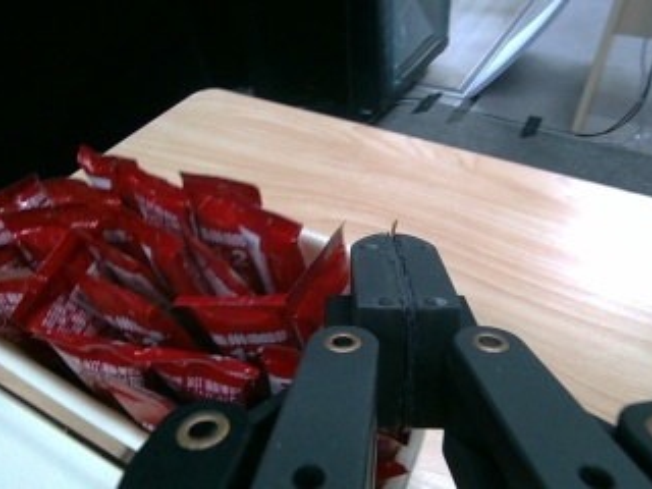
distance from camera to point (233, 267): 5.2 in
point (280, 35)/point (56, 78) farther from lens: Point (280, 35)
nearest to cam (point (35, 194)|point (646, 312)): Point (35, 194)
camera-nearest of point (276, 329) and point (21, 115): Point (276, 329)
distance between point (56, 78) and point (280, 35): 24.3 in
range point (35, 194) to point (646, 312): 12.4 in
